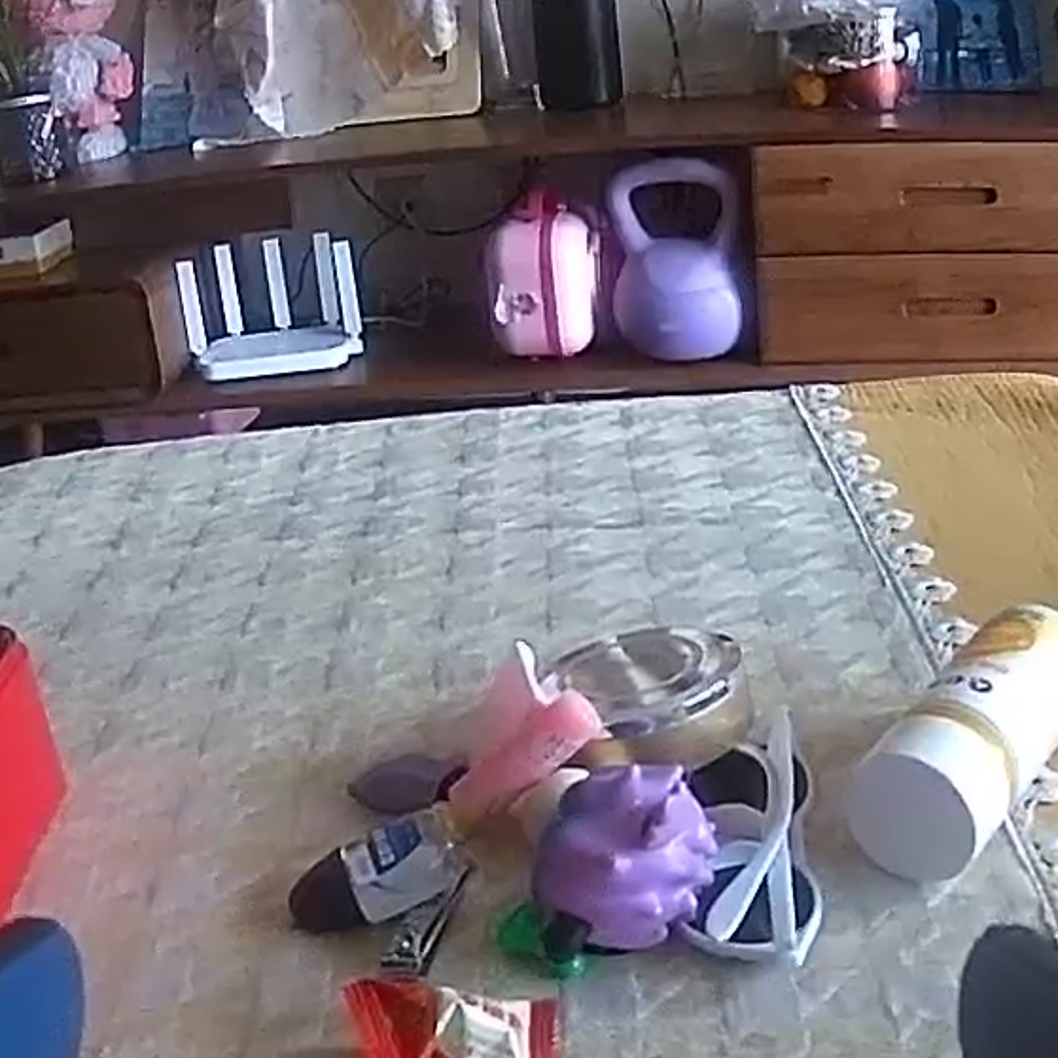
In 'from the camera, the red wrapper is on the ___ of the white bottle at [968, 746]', which option is incorrect, left or right?
Answer:
right
Moving sideways, through which edge could the white bottle at [968, 746] leave the frame after the shorter trip: left or right?
Answer:
right
As the camera sees it, on which side, right or left, is the purple toy free to be touched without a sideways swipe also catching the red wrapper?
Answer:
right
